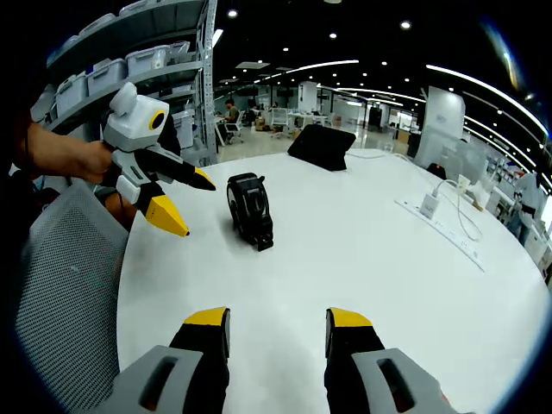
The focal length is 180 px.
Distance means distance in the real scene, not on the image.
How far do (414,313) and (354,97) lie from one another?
260.92 inches

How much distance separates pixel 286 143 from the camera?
12.967ft

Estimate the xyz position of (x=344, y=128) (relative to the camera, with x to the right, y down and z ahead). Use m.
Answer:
(1.876, -2.627, 4.474)

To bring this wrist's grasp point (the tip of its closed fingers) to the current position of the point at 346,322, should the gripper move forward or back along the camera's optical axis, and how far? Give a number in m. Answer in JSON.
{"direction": "back", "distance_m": 0.043}

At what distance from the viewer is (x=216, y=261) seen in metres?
0.23

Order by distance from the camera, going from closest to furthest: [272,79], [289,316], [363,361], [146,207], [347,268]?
[363,361], [146,207], [289,316], [347,268], [272,79]

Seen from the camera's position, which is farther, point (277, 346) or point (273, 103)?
point (273, 103)

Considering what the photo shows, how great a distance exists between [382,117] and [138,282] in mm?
6590

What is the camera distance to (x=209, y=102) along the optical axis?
0.79 m

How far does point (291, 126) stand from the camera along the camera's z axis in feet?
15.45

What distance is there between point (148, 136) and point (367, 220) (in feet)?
1.24

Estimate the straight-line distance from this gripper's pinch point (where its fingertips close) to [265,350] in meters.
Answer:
0.07

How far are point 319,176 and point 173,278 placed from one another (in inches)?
16.78

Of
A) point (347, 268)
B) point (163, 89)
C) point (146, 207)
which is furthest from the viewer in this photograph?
point (163, 89)

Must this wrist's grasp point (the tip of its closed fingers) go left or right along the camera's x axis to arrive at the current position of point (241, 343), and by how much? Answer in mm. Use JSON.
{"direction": "left", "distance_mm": 40}

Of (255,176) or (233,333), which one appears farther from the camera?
(255,176)

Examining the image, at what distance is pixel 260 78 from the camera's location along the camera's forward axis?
4643 mm

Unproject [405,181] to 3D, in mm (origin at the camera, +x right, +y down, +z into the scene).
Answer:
(448, -137, 519)

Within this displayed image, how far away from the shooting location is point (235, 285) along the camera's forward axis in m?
0.20

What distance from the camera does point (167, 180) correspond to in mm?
238

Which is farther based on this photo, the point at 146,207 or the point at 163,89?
the point at 163,89

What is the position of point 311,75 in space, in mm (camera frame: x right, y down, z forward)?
(1083, -4725, 4491)

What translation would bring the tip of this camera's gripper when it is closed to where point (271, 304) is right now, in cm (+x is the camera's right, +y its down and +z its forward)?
(-1.2, 3.1, 5.9)

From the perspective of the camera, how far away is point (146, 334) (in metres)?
0.13

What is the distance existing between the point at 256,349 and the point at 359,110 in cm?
618.9

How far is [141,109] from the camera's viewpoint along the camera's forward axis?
0.13m

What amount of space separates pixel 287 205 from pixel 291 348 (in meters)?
0.26
